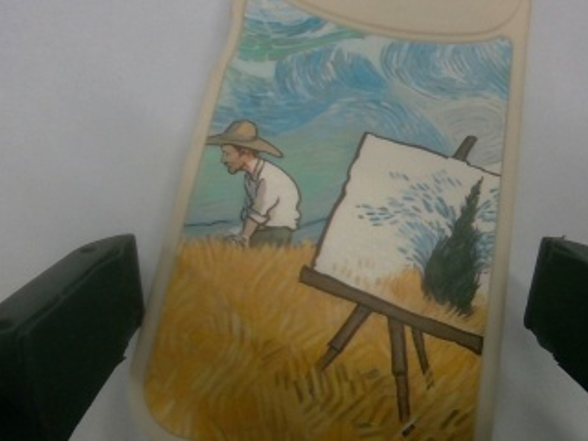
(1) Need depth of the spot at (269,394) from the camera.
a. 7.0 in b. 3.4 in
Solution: b
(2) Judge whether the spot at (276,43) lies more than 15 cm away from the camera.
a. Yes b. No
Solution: b
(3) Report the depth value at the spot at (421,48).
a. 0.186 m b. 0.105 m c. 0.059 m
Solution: b
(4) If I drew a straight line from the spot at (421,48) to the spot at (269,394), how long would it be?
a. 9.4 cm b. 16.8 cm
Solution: a
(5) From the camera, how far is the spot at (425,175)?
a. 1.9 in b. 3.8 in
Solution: b
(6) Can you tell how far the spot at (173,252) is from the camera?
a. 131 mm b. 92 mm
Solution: b
